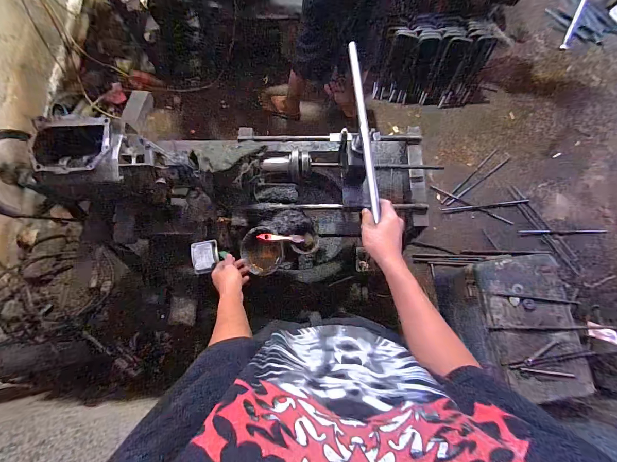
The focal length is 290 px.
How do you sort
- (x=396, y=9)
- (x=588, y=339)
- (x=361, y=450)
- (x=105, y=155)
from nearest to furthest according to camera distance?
(x=361, y=450), (x=105, y=155), (x=588, y=339), (x=396, y=9)

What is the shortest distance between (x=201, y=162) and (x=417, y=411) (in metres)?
0.63

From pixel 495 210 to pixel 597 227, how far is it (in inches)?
17.51

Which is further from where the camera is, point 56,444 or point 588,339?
point 588,339

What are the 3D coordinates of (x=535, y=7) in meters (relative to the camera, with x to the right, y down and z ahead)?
(1.531, -1.507, 1.975)

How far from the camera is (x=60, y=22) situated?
165.4cm

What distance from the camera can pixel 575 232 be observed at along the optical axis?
4.717 ft

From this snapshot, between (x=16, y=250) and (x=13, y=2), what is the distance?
46.77 inches

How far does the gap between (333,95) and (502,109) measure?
989mm

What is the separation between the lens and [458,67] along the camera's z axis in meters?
1.55

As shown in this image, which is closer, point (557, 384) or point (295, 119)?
point (557, 384)

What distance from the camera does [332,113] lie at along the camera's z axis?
1.66 m

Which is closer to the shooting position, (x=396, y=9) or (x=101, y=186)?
(x=101, y=186)

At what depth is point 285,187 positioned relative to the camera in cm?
92.7

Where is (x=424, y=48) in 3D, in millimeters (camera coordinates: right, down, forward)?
(596, -937, 1502)

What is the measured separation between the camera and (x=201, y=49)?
1.58 m

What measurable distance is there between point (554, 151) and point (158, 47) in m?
2.29

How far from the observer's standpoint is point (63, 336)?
130.0cm

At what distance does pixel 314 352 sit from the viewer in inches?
15.88

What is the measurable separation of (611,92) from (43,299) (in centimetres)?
315.4

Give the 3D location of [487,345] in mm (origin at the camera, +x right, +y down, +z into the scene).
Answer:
(642, 413, 1049)

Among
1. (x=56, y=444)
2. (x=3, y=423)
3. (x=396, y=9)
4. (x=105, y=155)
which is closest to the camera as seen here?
(x=105, y=155)

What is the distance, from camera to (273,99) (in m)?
1.62
